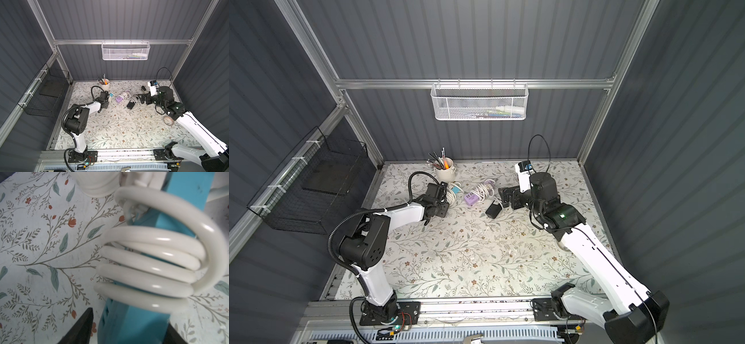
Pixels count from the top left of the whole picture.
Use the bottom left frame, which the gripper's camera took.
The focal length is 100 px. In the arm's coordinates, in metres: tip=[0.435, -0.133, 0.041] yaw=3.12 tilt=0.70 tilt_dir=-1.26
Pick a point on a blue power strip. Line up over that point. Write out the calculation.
Blue power strip: pixel (189, 191)
Going straight down, the gripper lands at: (126, 306)
Offset right in the image ≈ 0.052 m
Offset up in the image ≈ 0.076 m
Image right, in the arm's axes = (cos(yaw), sin(yaw)) = (cos(3.12), sin(3.12)) = (-1.000, 0.022)
Image up, in the arm's axes = (-sin(yaw), cos(yaw)) = (-0.022, -1.000)
Move = offset right * image right + offset up * image up = 0.052 * (-1.000, 0.022) + 0.076 * (-0.022, -1.000) = (-0.054, -0.075) m
New position = tip + move = (0.435, -0.133) + (-0.054, -0.075) = (0.381, -0.208) m
Distance to move = sqrt((-0.054)^2 + (-0.075)^2) = 0.092 m
Lined up before moving (within 0.02 m)? 0.092 >= 0.02, so no
